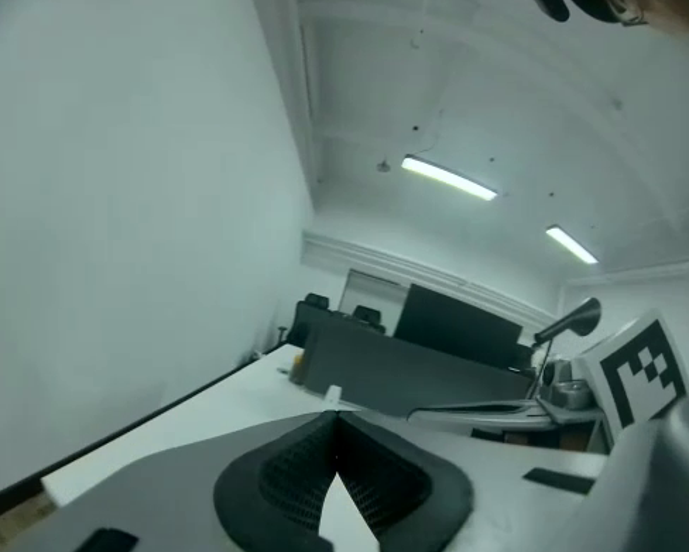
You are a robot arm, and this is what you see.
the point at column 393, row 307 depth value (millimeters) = 3670
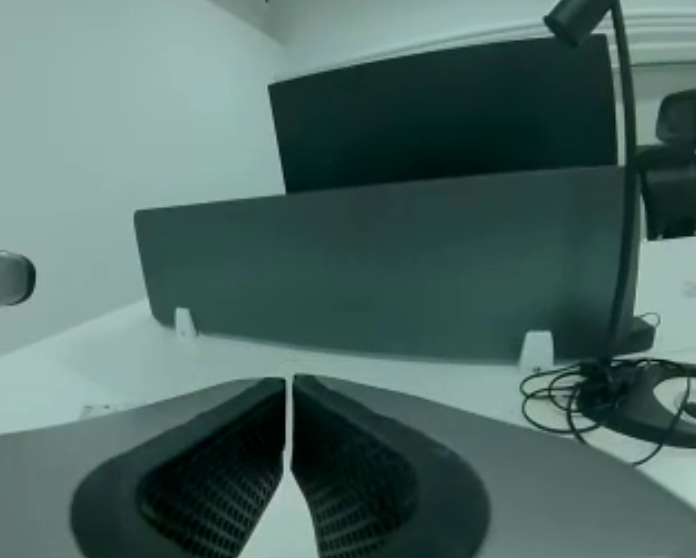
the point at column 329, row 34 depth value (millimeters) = 2754
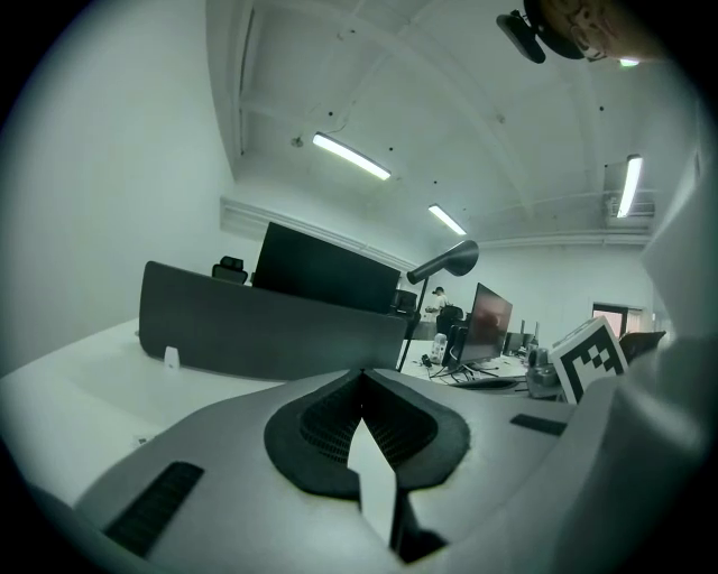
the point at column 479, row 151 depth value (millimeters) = 1815
